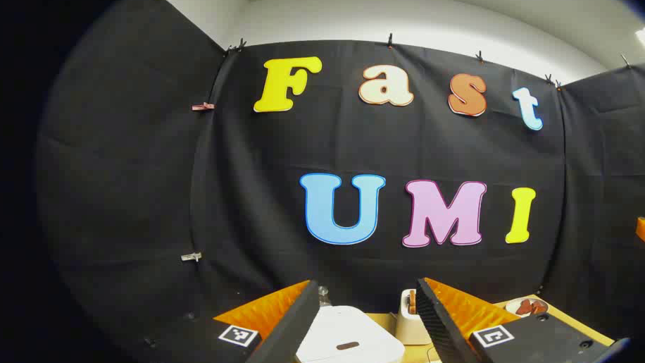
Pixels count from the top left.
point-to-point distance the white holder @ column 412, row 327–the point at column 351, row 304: 0.379 m.
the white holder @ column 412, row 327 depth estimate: 0.486 m.
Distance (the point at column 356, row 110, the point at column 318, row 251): 0.656 m.
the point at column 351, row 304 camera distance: 0.822 m.
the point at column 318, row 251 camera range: 0.853 m.
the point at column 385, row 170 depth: 0.830 m.
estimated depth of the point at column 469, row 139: 0.770 m.
